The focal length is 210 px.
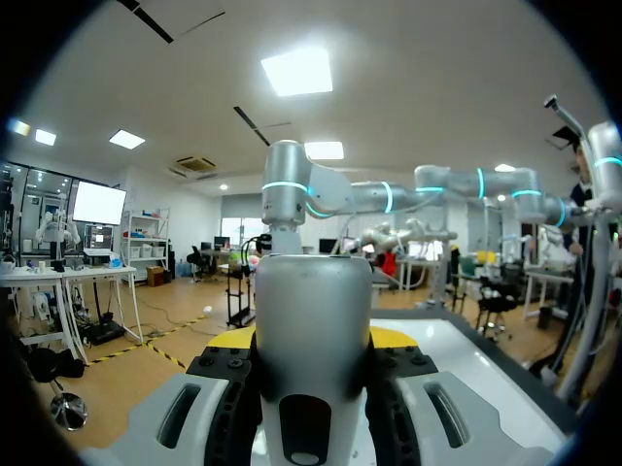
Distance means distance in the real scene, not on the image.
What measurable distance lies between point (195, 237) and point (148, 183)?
202.5 centimetres

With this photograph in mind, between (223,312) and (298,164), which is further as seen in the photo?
(223,312)

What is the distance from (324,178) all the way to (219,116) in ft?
8.292

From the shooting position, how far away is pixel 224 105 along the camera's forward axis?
1.910 metres

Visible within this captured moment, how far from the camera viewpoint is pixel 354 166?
3863 mm

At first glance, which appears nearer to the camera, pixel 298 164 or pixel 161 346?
pixel 298 164

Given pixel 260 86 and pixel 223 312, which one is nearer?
pixel 260 86

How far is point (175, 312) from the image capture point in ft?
7.447

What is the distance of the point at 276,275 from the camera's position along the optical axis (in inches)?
2.94

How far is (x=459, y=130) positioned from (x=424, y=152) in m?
0.888

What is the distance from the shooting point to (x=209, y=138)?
8.668 ft

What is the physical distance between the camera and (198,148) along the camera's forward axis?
290.0 cm

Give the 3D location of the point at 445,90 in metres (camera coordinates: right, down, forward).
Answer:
(1.361, -1.571, 1.400)

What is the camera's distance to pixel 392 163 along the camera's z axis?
3552 mm

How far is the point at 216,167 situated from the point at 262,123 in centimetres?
199.9

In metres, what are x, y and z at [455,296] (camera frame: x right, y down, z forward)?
(1.847, 0.748, 2.203)

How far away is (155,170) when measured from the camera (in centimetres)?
345.6

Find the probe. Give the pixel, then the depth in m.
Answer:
[311,282], 0.072 m
